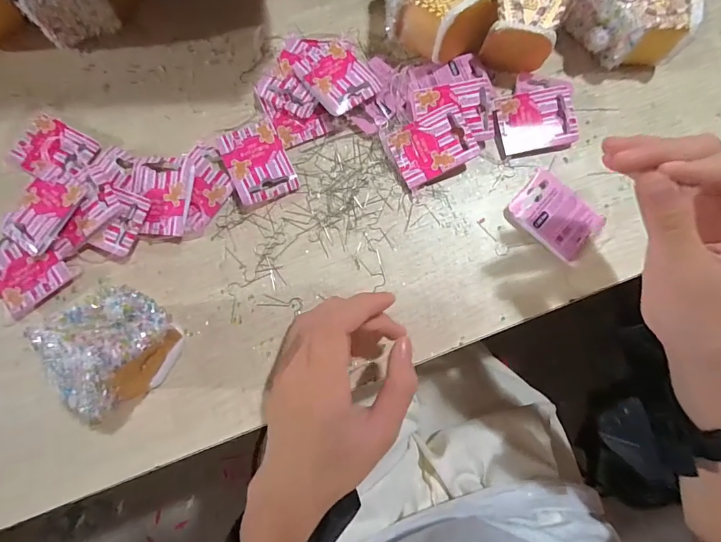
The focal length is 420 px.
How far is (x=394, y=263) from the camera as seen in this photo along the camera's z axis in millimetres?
307

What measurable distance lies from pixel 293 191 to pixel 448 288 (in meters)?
0.136

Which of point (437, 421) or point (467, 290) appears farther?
point (437, 421)

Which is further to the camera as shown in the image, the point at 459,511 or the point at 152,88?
the point at 459,511

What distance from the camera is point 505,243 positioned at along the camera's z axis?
31.3 centimetres

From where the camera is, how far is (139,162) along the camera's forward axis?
1.003 feet

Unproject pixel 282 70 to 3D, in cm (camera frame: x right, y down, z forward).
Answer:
(-6.0, -15.6, 31.6)

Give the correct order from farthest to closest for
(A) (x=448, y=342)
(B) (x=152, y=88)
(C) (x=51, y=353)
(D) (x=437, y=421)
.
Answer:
(D) (x=437, y=421), (B) (x=152, y=88), (A) (x=448, y=342), (C) (x=51, y=353)

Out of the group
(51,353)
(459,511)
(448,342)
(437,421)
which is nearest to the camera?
(51,353)

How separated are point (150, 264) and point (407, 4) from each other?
26.6 cm

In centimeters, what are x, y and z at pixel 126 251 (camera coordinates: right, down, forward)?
(-16.6, -1.5, 29.4)

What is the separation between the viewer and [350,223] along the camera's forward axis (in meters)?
0.311

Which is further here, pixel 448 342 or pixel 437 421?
pixel 437 421

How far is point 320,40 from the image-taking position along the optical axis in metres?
0.325

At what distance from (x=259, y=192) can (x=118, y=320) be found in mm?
127

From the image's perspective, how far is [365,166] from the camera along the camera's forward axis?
319mm

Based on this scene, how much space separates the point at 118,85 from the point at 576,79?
1.226ft

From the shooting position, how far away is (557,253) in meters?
0.308

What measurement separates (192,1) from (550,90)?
0.304 m

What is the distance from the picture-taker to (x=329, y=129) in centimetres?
32.1

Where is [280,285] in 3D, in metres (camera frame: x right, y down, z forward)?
(-0.058, 0.010, 0.301)

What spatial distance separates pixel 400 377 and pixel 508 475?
0.760 ft

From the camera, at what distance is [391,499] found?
15.92 inches
